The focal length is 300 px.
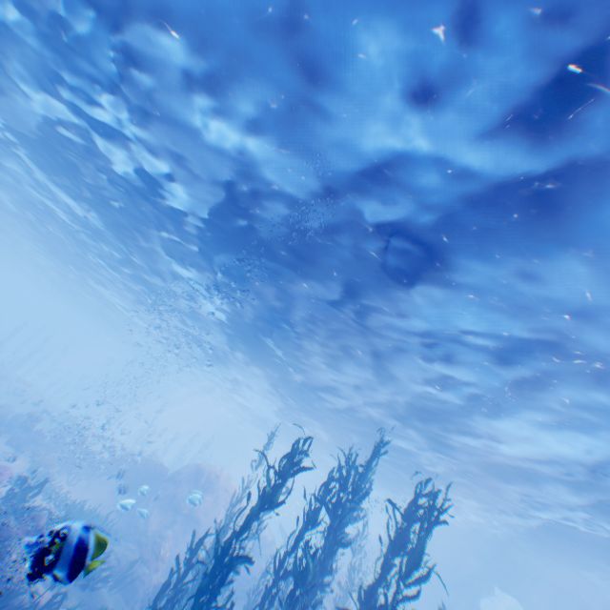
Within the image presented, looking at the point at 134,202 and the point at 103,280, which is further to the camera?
the point at 103,280

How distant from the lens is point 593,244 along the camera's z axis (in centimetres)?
629

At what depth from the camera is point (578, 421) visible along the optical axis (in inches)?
412

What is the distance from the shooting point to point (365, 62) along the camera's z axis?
5.94 m

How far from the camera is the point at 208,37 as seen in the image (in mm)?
7098

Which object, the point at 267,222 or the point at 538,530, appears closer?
the point at 267,222

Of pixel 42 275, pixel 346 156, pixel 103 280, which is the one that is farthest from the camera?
pixel 42 275

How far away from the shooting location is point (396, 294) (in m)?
10.3

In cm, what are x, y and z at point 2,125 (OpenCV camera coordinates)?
(-1542, -915, 1554)

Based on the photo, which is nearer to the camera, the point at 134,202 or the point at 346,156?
the point at 346,156

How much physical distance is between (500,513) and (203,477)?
2079 cm

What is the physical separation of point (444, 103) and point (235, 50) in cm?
485

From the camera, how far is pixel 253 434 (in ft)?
190

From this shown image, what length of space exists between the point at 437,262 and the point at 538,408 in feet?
23.7

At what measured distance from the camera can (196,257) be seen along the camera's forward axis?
15625 mm

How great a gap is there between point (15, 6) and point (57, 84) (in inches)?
81.4

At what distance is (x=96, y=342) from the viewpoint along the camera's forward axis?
79.8 metres

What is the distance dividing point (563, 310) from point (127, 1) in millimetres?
13209

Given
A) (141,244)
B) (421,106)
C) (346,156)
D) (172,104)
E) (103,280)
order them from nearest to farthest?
(421,106) → (346,156) → (172,104) → (141,244) → (103,280)

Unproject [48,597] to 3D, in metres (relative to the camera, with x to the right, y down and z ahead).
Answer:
(-7.05, 8.02, 8.38)

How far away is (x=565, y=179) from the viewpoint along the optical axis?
18.8 feet

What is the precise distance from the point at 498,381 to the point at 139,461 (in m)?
20.7

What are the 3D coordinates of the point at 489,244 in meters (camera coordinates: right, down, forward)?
(4.47, -1.47, 7.39)
